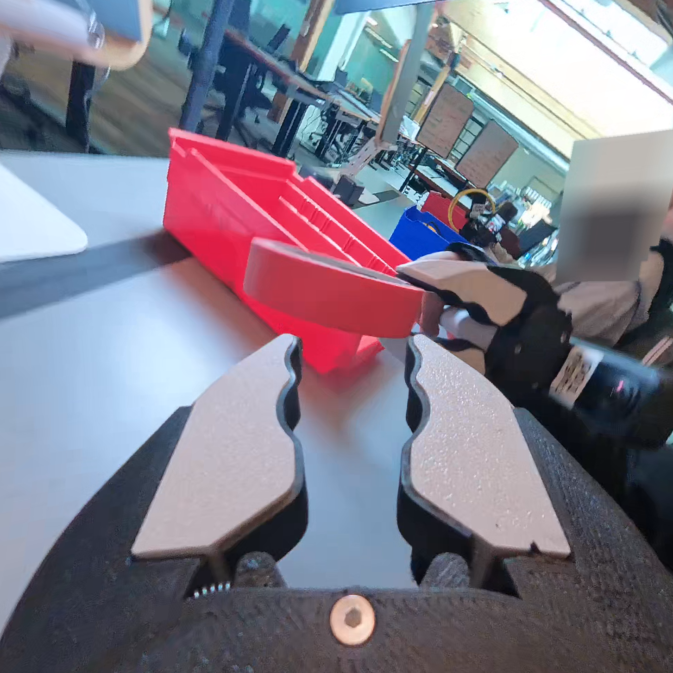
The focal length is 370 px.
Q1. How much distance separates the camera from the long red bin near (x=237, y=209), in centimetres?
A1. Approximately 38.1 cm.

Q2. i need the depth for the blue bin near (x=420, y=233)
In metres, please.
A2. Approximately 0.789 m.

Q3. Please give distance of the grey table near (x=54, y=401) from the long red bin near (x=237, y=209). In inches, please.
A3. Approximately 9.1 in.

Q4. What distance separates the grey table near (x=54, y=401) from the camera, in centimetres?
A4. Approximately 23.7 cm.

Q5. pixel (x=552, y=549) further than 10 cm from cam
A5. No.

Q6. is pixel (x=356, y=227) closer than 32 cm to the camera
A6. No.

